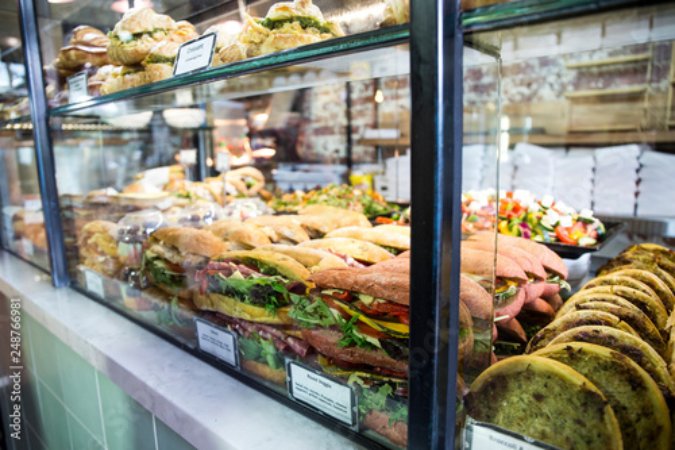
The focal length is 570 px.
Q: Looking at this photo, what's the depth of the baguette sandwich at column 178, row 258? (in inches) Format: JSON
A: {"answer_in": 32.3}
